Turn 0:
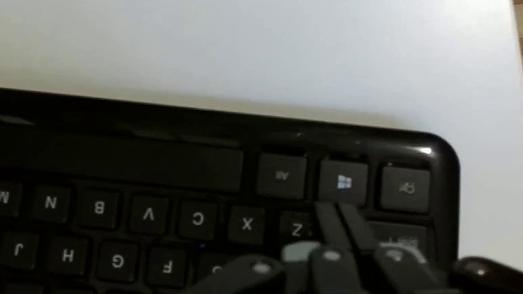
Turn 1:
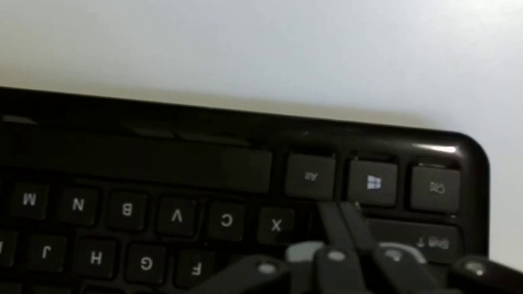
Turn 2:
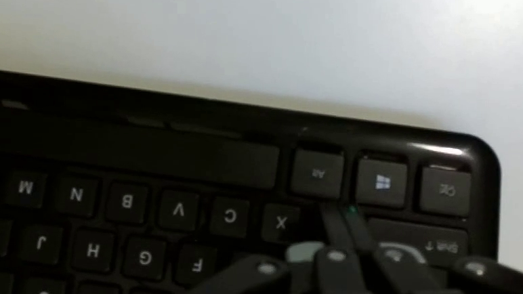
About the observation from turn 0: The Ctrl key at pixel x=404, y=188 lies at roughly 19 centimeters from the camera.
